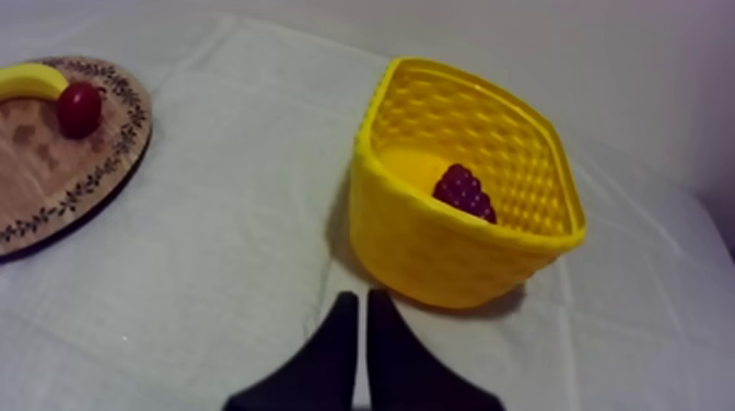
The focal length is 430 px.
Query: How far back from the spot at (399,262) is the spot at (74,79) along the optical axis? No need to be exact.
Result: About 3 inches
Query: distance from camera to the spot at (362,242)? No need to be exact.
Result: About 12 inches
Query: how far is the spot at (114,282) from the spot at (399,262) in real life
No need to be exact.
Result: About 8 inches
